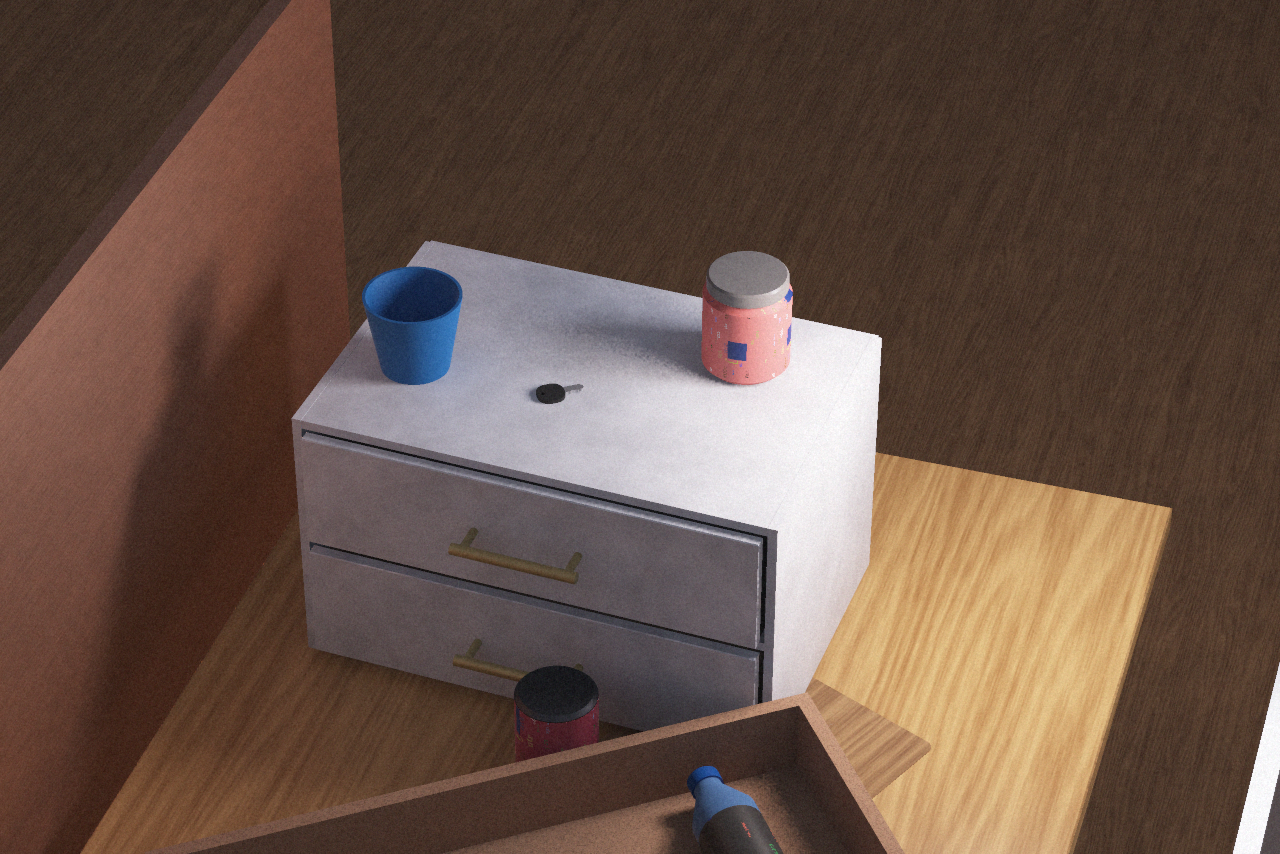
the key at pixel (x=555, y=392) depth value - 3.03 m
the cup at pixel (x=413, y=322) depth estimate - 2.99 m
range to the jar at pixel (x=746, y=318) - 3.00 m
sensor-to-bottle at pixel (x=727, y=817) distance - 2.90 m
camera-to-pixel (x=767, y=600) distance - 2.93 m
